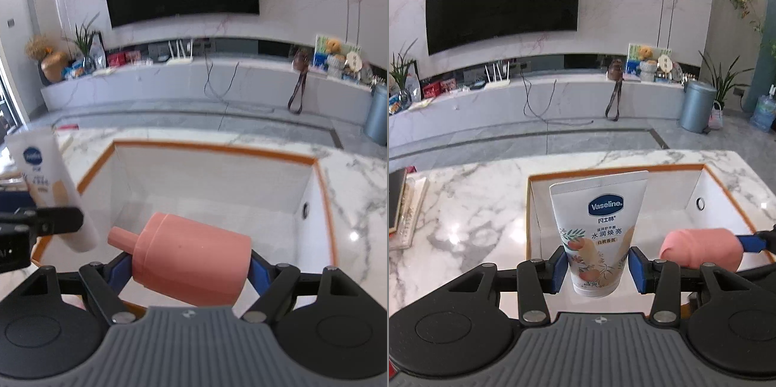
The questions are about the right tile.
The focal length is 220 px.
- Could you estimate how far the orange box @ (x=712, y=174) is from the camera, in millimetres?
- 318 millimetres.
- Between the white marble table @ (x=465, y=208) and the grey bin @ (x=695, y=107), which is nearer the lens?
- The white marble table.
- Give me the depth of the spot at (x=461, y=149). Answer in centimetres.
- 135.5 centimetres.
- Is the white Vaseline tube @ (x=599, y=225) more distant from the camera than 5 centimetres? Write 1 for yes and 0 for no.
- 1
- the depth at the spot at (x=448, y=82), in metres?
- 1.454 metres.
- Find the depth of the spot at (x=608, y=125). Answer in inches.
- 62.2 inches.
